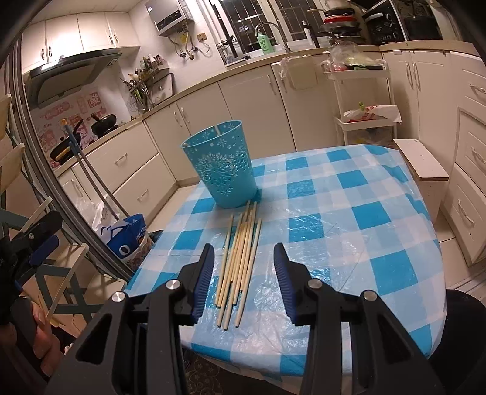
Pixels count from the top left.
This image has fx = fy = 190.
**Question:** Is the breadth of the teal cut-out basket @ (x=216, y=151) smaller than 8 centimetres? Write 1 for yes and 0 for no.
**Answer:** 0

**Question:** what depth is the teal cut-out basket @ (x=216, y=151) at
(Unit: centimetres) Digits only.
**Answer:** 31.7

